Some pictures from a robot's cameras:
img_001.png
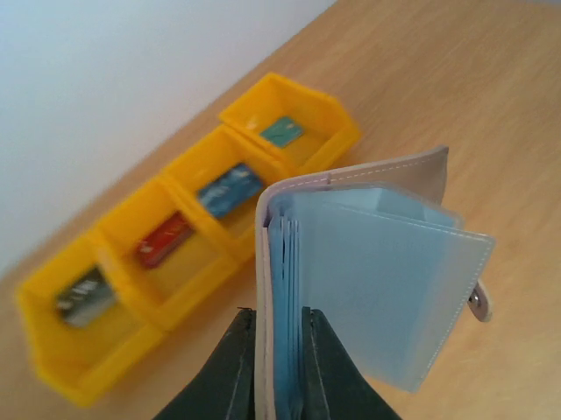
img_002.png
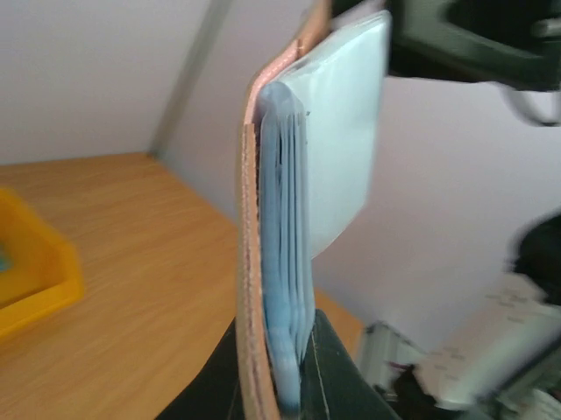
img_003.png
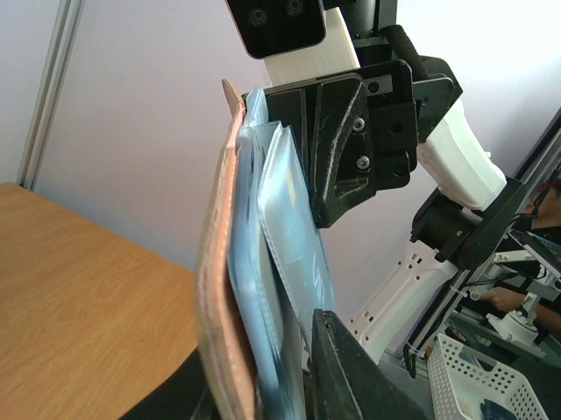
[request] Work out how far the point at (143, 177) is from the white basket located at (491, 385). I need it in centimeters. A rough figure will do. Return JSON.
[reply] {"estimate_cm": 96}
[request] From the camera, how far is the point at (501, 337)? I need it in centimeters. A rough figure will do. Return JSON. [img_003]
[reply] {"estimate_cm": 122}
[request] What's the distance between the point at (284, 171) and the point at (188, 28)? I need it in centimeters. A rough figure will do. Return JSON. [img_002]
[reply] {"estimate_cm": 82}
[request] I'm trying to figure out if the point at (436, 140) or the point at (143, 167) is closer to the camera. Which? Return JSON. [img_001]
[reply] {"estimate": "point at (436, 140)"}
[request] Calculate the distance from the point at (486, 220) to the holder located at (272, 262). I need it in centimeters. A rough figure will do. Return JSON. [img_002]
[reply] {"estimate_cm": 73}
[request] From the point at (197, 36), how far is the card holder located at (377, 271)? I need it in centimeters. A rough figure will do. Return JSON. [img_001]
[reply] {"estimate_cm": 60}
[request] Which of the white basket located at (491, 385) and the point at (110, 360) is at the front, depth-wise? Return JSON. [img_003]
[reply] {"estimate": "point at (110, 360)"}
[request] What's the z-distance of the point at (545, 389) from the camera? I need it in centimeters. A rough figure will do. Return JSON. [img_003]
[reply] {"estimate_cm": 116}
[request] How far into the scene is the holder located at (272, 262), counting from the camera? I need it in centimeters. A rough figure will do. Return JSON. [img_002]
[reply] {"estimate_cm": 7}
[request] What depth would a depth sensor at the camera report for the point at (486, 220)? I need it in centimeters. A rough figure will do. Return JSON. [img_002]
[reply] {"estimate_cm": 68}
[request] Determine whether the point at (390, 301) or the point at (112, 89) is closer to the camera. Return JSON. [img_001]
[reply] {"estimate": "point at (390, 301)"}
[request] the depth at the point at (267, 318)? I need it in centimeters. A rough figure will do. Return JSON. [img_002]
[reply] {"estimate_cm": 7}
